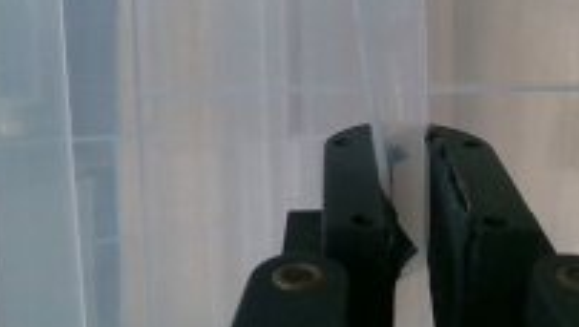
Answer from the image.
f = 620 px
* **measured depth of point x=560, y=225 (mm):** 267
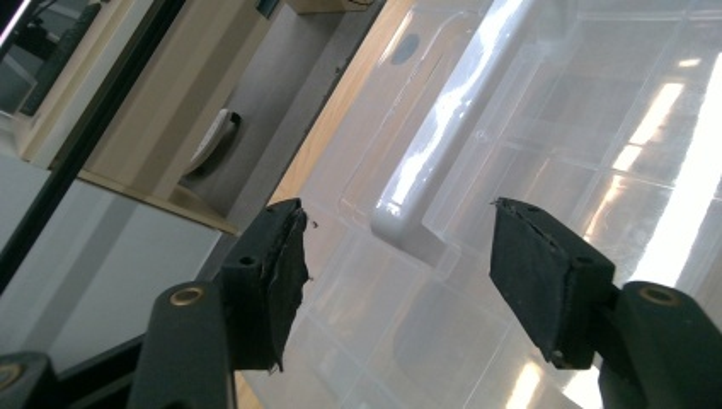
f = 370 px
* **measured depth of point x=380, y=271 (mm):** 362
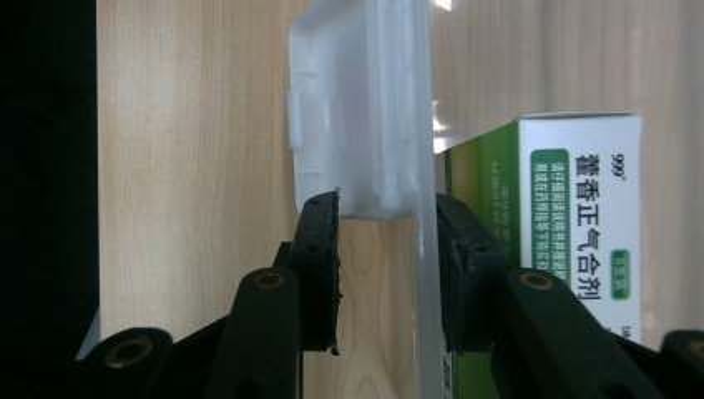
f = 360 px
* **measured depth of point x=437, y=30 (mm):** 176
